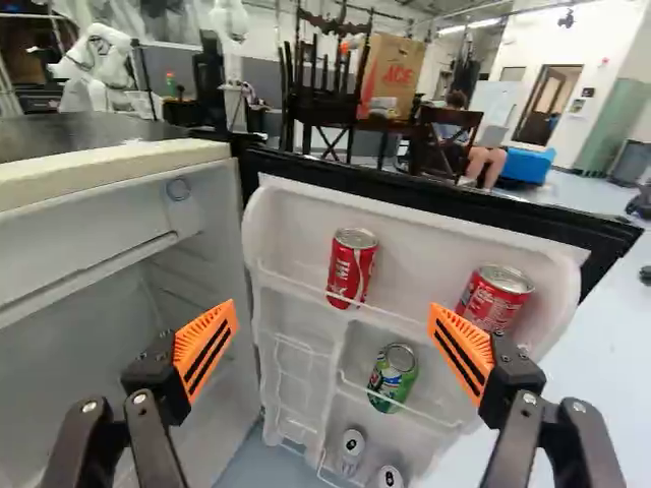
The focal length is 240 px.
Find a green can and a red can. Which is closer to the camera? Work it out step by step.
Green can: pixel (394, 377), depth ≈ 36.4 cm
Red can: pixel (351, 266), depth ≈ 29.5 cm
Comparison: 29.5 < 36.4
Answer: red can
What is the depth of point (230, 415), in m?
0.664
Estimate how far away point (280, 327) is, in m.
0.454
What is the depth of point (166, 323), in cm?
70.9
